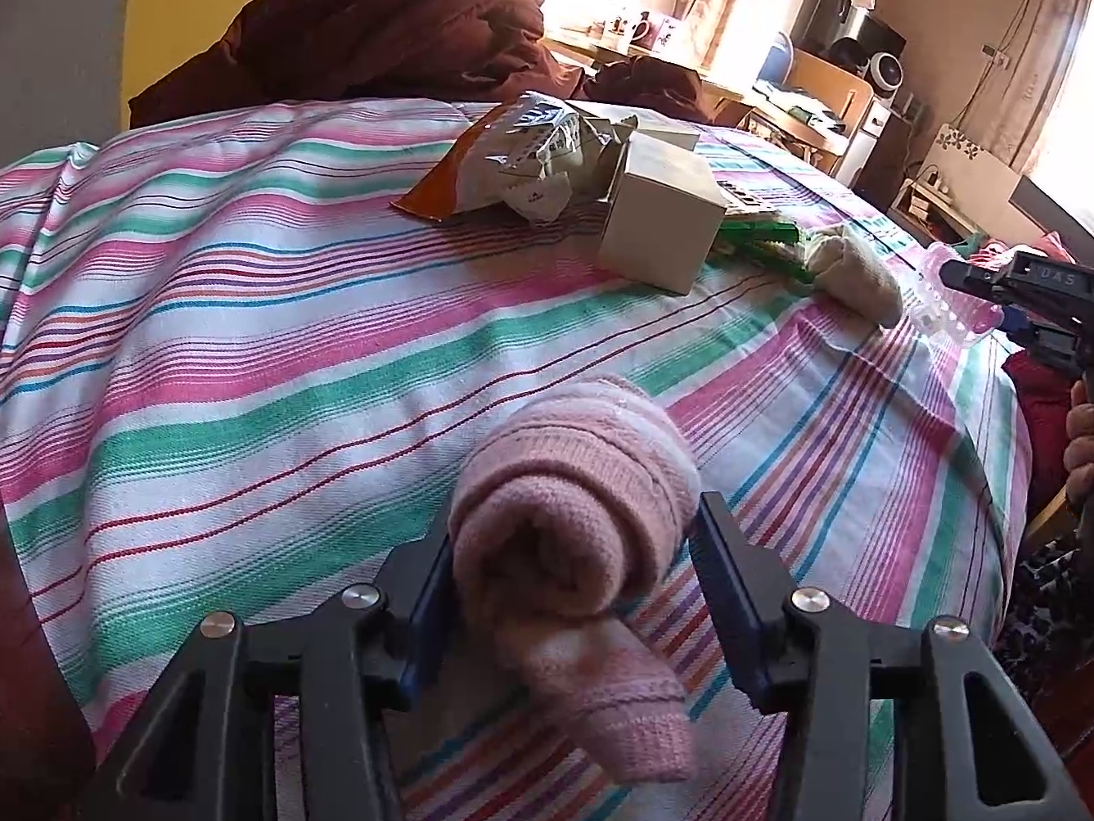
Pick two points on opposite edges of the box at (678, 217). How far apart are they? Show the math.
Real span ≈ 5.2 cm
Edge pixels: (609, 196), (717, 230)
Span in pixels = √((717 − 609)² + (230 − 196)²) = 113 px
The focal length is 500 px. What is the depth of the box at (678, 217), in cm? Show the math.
Distance = focal length × real span / span in pixels = 500 × 5.2 / 113 = 23.0 cm
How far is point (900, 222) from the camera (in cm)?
215.8
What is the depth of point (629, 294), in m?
0.230
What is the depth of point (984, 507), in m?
0.184
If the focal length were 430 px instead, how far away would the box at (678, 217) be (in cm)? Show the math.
Distance = focal length × real span / span in pixels = 430 × 5.2 / 113 = 19.8 cm
